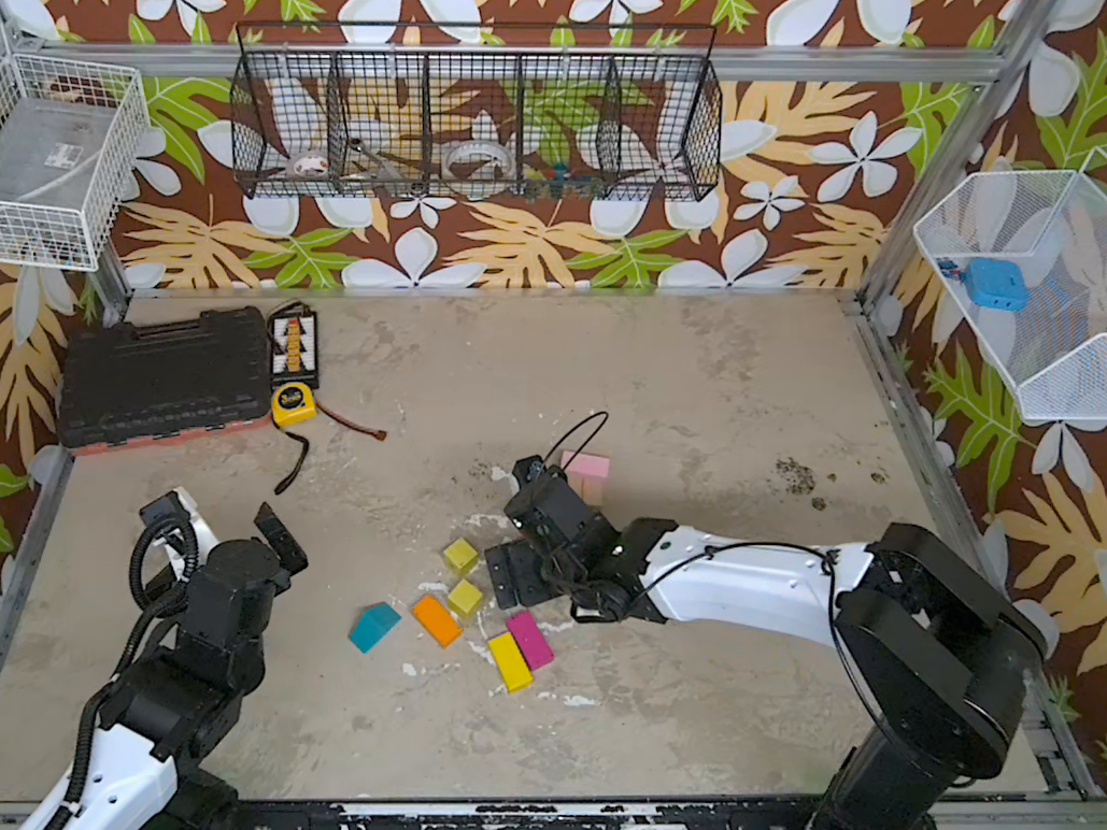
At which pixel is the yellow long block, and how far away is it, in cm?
(511, 662), 86.6 cm
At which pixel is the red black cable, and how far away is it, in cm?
(380, 433), 106.6 cm
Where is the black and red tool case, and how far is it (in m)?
(121, 382), 1.065 m
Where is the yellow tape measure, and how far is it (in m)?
(293, 403), 1.066 m
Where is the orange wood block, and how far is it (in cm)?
(426, 609), 90.2 cm
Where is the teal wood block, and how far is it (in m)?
(377, 623), 0.881 m
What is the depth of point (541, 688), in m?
0.860
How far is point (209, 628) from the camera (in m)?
0.604
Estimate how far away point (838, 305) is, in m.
1.226
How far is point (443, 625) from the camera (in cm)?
89.9
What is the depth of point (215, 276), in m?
1.249
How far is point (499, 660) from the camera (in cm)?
86.9
